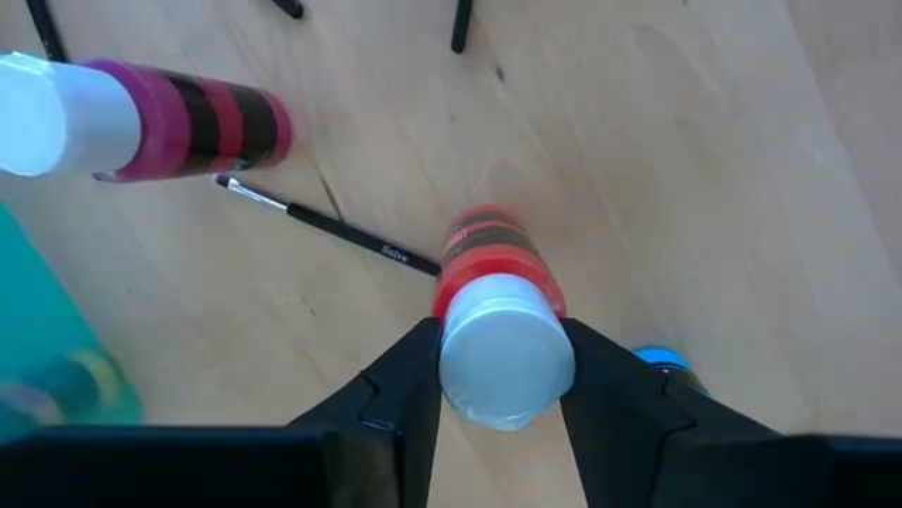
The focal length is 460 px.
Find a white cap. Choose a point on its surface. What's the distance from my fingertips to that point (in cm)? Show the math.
Where the fingertips would meet: at (497, 338), depth ≈ 11.0 cm
White cap: at (71, 120), depth ≈ 10.2 cm
Ahead = object depth − fingertip depth = 10.2 − 11.0 = -0.8 cm
Right of the fingertips ≈ -9.7 cm
Down from the fingertips ≈ -5.0 cm
Straight-line distance = √(ahead² + right² + down²) = √((-0.8)² + (-9.7)² + (-5.0)²) = 10.9 cm
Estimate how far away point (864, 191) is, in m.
0.17
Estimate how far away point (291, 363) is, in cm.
22.2
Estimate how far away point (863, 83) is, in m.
0.16
